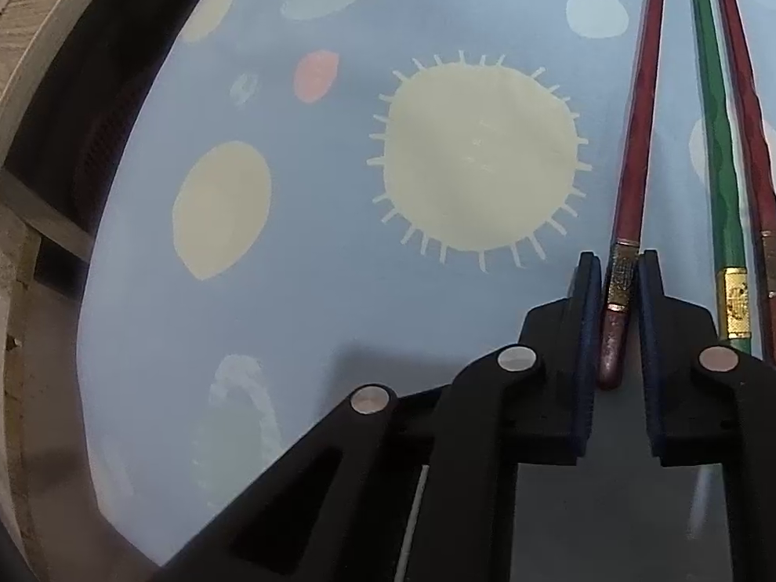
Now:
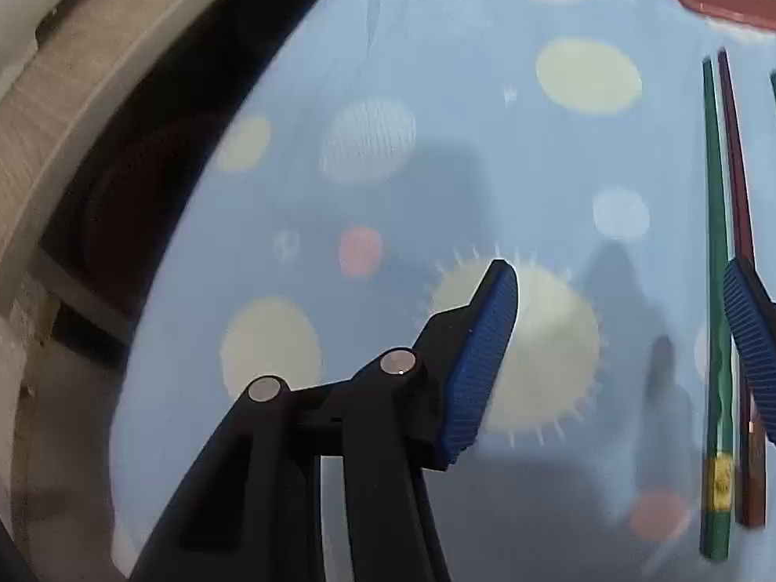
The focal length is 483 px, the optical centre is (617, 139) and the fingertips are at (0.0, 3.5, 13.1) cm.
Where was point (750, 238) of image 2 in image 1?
[742, 36]
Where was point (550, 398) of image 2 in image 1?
[525, 213]
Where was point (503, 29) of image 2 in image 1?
out of view
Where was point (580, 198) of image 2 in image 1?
[552, 3]
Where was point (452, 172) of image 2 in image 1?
out of view
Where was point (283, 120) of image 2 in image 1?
out of view
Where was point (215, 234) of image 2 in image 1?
[177, 99]
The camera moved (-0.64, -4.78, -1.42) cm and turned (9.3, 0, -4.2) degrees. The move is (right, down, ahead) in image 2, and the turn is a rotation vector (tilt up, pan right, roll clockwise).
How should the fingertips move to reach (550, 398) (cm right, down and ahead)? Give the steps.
Same point in image 1: (525, 213)
Lens distortion: too large to triangulate
Depth ≈ 14.2 cm
Right of the camera ≈ -2.2 cm
Down from the camera ≈ 8.6 cm
Offset = (right, down, depth) - fingertips = (-2.2, 8.6, 14.2) - (0.0, 3.5, 13.1) = (-2.2, 5.1, 1.1) cm
If I closed now, would that point be between the fingertips? no
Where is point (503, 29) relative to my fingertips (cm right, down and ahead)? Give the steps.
Same point in image 1: out of view, so can't triangulate
Depth ≈ 25.0 cm
Right of the camera ≈ -6.1 cm
Down from the camera ≈ -5.9 cm
Offset = (right, down, depth) - fingertips = (-6.1, -5.9, 25.0) - (0.0, 3.5, 13.1) = (-6.1, -9.4, 11.9) cm
If I closed now, would that point be between the fingertips? no
